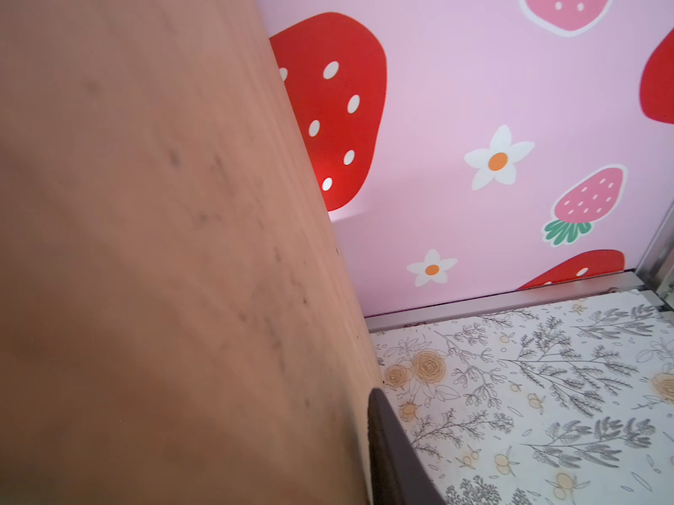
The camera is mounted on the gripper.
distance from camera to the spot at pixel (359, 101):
26.1 cm
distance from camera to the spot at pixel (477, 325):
37.6 cm
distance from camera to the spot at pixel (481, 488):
26.9 cm
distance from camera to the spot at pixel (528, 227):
34.8 cm
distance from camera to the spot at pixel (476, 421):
30.5 cm
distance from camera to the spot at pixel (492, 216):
33.9 cm
